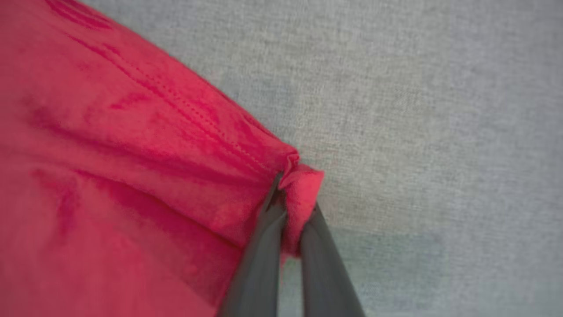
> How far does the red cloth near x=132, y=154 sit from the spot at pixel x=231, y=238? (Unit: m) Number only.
0.057
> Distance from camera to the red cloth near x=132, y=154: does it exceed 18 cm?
no
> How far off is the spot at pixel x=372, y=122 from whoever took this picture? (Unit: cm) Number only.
9.8
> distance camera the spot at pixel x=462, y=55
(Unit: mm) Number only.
94
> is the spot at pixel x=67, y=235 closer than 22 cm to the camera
yes
